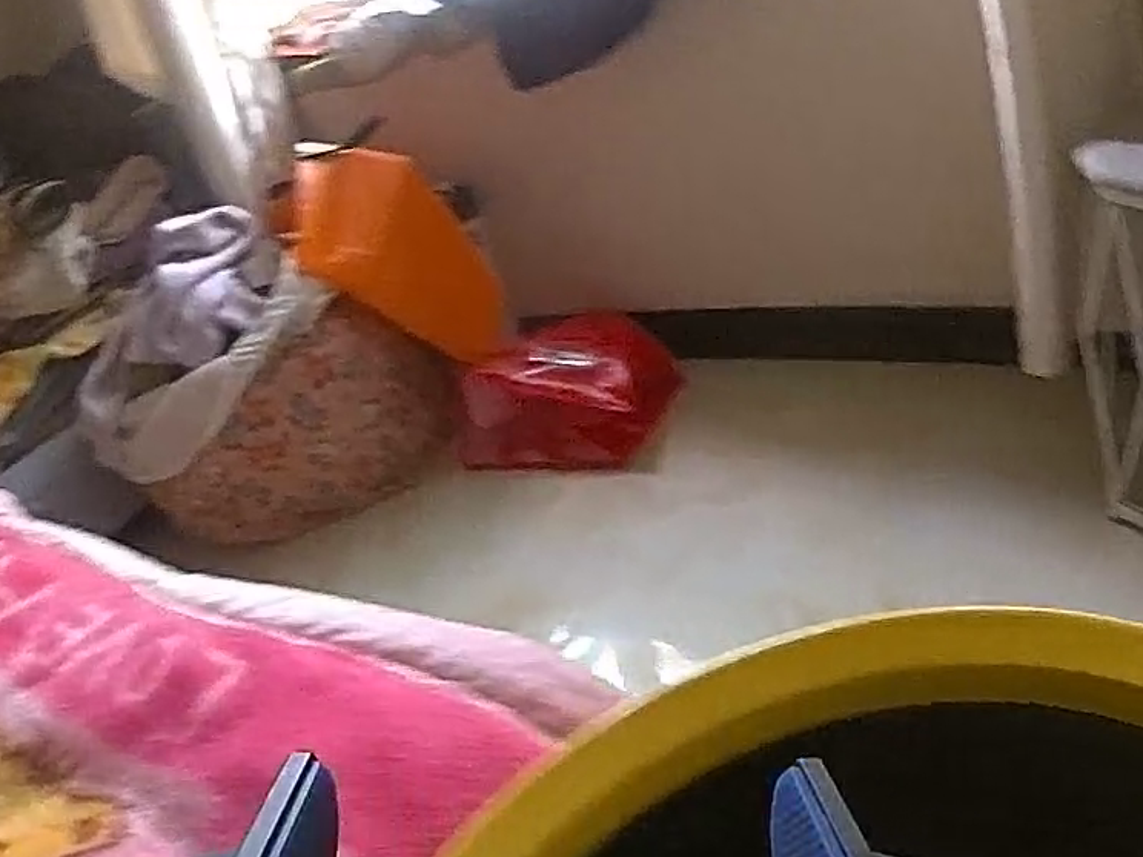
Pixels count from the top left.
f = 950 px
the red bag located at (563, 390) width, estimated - 0.36 m
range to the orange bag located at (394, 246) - 1.45 m
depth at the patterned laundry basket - 1.46 m
